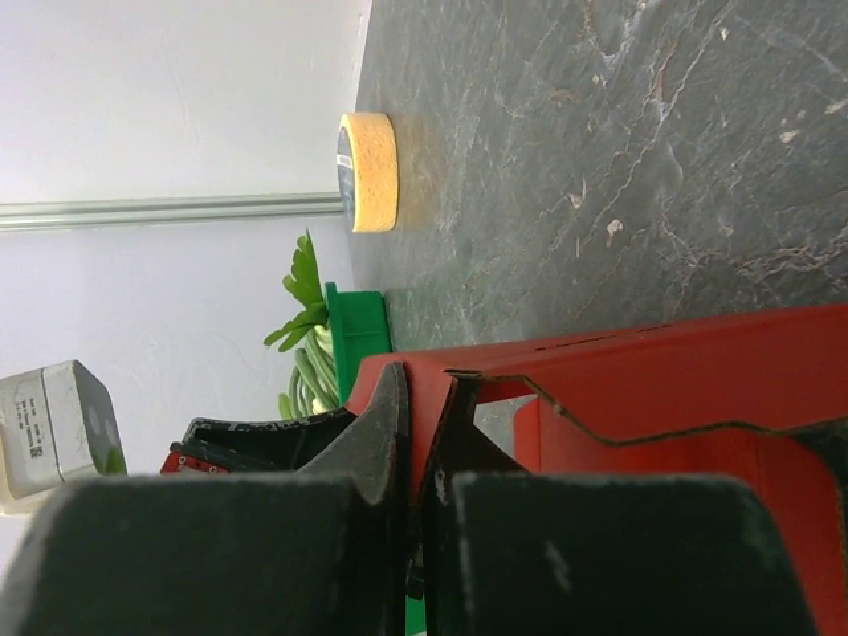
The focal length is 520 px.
> Give three numbers, x, y, z, in metres: the position of the tape roll relative to the camera, with axes x right, y down, z forward.
-0.047, -0.138, 0.439
